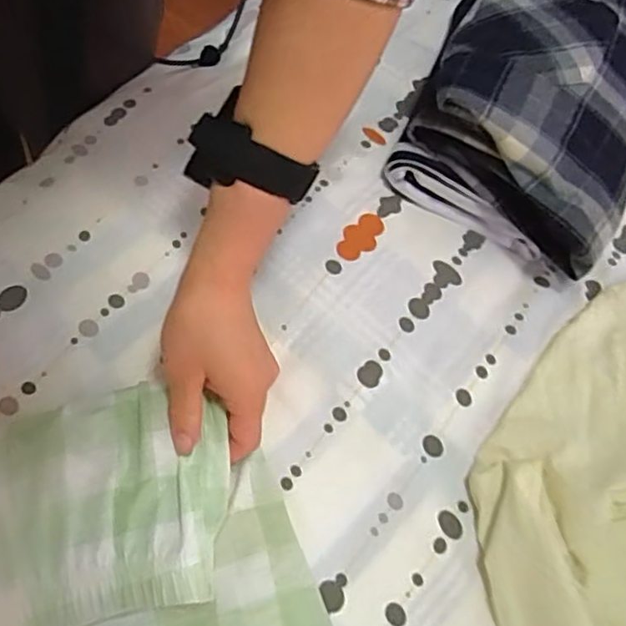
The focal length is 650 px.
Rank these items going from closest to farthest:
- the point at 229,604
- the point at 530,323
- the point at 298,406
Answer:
the point at 229,604
the point at 298,406
the point at 530,323

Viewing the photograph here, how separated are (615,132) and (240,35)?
330 millimetres

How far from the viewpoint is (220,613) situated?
0.384m

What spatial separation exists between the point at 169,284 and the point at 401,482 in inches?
8.26

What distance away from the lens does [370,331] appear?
47.2 centimetres

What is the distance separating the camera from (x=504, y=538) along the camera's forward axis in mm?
436

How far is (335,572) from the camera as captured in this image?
41.9 centimetres

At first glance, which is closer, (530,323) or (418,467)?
(418,467)

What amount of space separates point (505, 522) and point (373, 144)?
0.973ft

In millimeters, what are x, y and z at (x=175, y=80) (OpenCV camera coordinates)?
(-126, -211, 553)

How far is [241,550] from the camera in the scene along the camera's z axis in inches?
15.63

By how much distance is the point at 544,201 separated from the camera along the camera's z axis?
470mm

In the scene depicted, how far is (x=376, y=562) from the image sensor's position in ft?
1.401

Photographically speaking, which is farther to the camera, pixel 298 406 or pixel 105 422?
pixel 298 406

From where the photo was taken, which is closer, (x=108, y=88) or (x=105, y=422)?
(x=105, y=422)

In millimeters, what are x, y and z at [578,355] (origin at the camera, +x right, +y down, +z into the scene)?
(182, 25, 493)

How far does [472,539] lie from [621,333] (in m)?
0.188

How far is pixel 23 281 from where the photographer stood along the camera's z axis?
1.493ft

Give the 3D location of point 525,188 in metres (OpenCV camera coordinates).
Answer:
(0.146, -0.091, 0.474)

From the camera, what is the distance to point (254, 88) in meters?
0.343

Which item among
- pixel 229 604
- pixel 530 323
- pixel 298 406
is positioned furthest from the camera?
pixel 530 323

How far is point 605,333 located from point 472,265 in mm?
103

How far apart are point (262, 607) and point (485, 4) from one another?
18.54 inches
